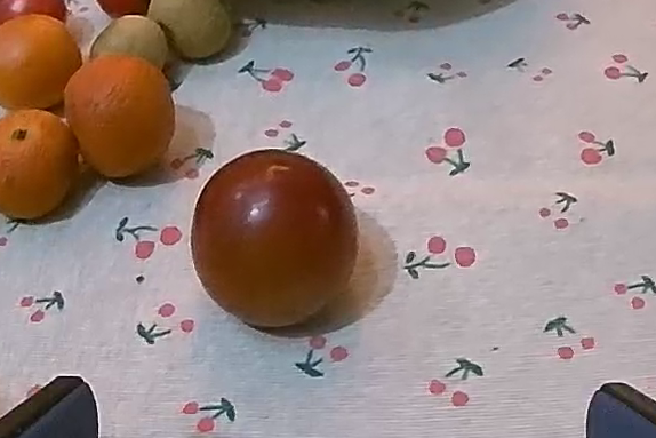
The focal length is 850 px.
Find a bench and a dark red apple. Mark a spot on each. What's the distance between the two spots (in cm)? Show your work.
Bench: at (572, 182), depth ≈ 24.6 cm
Dark red apple: at (274, 239), depth ≈ 19.1 cm
Difference across the image ≈ 8.4 cm
Depth difference = 24.6 − 19.1 = 5.5 cm
Distance = √(difference across the image² + depth difference²) = √(8.4² + 5.5²) = 10.0 cm
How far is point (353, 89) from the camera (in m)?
0.274
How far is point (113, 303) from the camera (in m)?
0.216
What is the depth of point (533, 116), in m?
0.266
